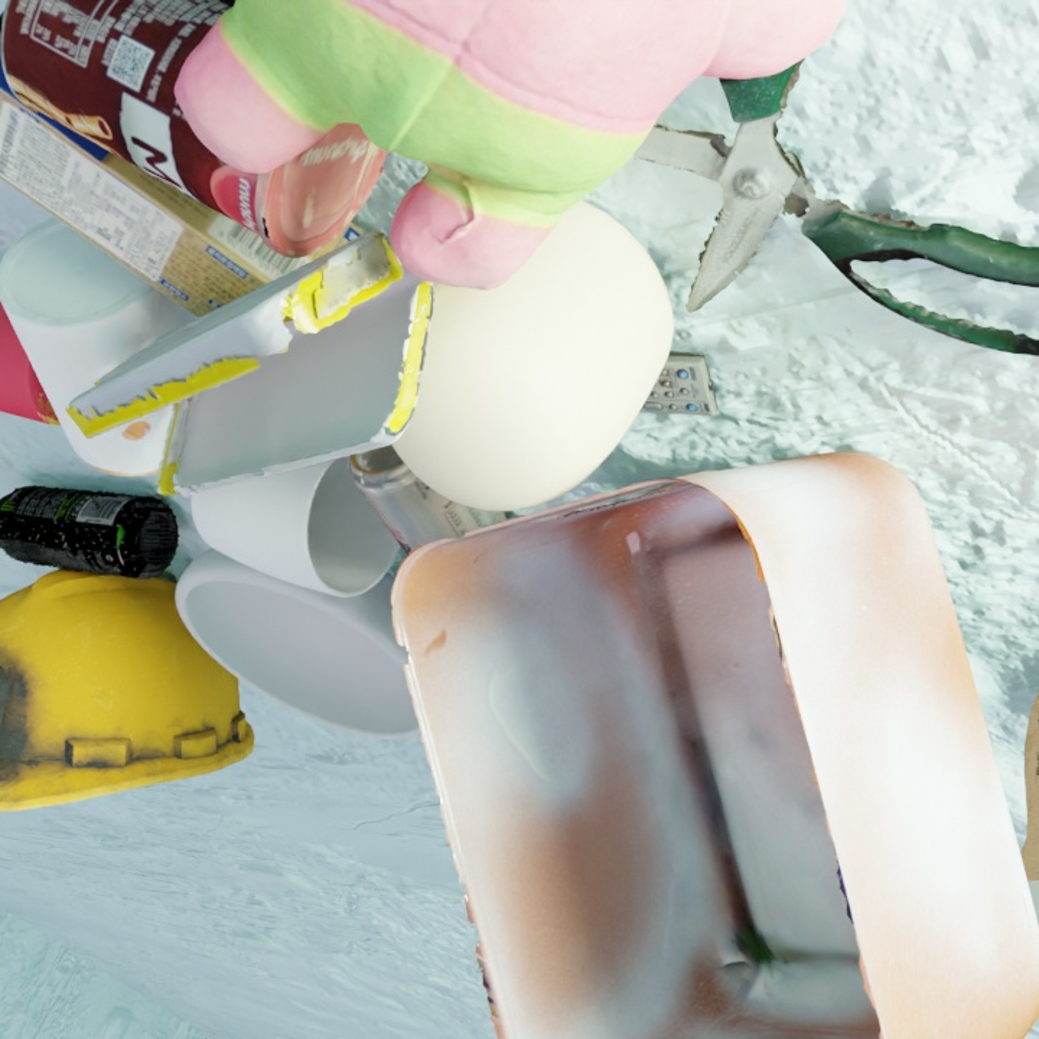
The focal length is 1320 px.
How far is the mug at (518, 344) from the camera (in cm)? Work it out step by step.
Endpoints: (395, 449), (668, 293)
Physical size ≈ 11.8 cm
Size in pixels = √((668 − 395)² + (449 − 293)²) = 314 px
Distance from the camera = focal length × physical size / size in pixels = 1320 × 11.8 / 314 = 49.6 cm
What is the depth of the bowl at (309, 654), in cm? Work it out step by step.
Endpoints: (184, 625), (405, 654)
Physical size ≈ 13.5 cm
Size in pixels = √((405 − 184)² + (654 − 625)²) = 223 px
Distance from the camera = focal length × physical size / size in pixels = 1320 × 13.5 / 223 = 79.9 cm
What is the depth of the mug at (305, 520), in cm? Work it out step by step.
Endpoints: (195, 528), (387, 528)
Physical size ≈ 10.3 cm
Size in pixels = 387 − 195 = 192 px
Distance from the camera = focal length × physical size / size in pixels = 1320 × 10.3 / 192 = 70.8 cm
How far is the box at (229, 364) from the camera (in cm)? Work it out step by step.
Endpoints: (85, 436), (403, 273)
Physical size ≈ 13.6 cm
Size in pixels = √((403 − 85)² + (436 − 273)²) = 357 px
Distance from the camera = focal length × physical size / size in pixels = 1320 × 13.6 / 357 = 50.3 cm
